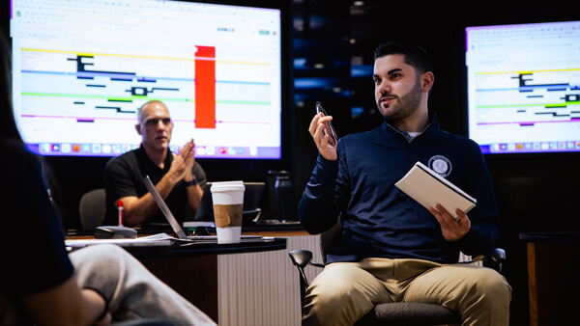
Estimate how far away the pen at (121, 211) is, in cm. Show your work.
Edge pixels: (121, 199), (120, 226)
Real size across the line of sight ≈ 11.9 cm
Size in pixels = √((121 − 120)² + (226 − 199)²) = 27 px
Focal length ≈ 590 px
Depth = focal length × real size ÷ size in pixels = 590 × 11.9 ÷ 27 = 260.0 cm
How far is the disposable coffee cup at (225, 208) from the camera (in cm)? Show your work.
Edge pixels: (226, 181), (231, 243)
Real size across the line of sight ≈ 17.2 cm
Size in pixels = √((231 − 226)² + (243 − 181)²) = 62 px
Depth = focal length × real size ÷ size in pixels = 590 × 17.2 ÷ 62 = 163.7 cm
